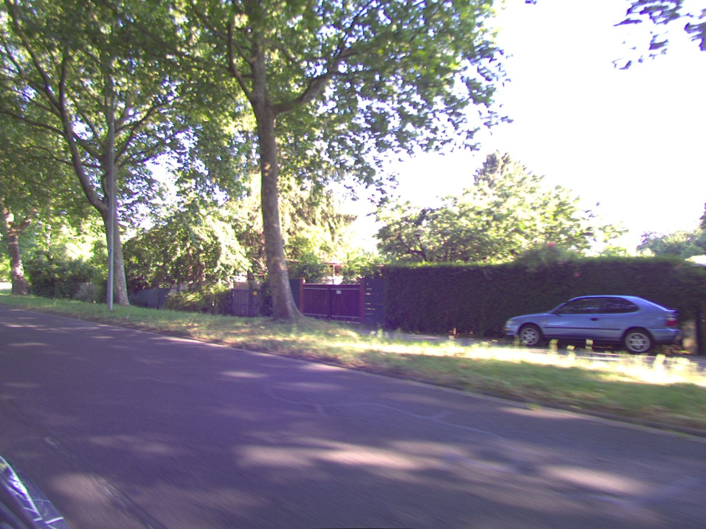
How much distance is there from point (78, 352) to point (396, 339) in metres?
7.90

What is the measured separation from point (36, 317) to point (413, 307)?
546 inches

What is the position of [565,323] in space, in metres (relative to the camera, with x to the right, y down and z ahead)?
(5.40, 1.45, 11.00)

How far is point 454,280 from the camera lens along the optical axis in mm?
15202

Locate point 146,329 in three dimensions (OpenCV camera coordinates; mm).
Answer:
(-5347, 1651, 11646)

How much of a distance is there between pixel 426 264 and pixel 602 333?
9.55m

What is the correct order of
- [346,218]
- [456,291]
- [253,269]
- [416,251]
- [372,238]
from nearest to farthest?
[456,291] → [416,251] → [372,238] → [253,269] → [346,218]

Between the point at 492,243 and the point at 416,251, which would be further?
the point at 416,251

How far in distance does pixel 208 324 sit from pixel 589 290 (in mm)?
10533

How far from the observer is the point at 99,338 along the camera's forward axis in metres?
10.5

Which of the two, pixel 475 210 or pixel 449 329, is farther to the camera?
pixel 475 210

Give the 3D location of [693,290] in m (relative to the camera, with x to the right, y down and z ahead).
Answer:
(8.47, 0.63, 10.66)

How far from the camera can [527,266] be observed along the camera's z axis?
12.9 m

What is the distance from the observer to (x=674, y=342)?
981cm

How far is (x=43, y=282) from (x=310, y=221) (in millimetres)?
32025

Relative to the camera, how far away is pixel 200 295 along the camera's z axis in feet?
82.9

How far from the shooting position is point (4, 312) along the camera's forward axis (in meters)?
19.3

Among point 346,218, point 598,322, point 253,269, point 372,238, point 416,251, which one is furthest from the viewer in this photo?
point 346,218

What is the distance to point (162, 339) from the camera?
1019 centimetres

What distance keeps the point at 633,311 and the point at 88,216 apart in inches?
1047

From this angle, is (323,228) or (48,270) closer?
(323,228)

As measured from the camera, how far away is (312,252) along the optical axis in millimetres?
21421

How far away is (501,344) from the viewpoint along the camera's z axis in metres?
12.4
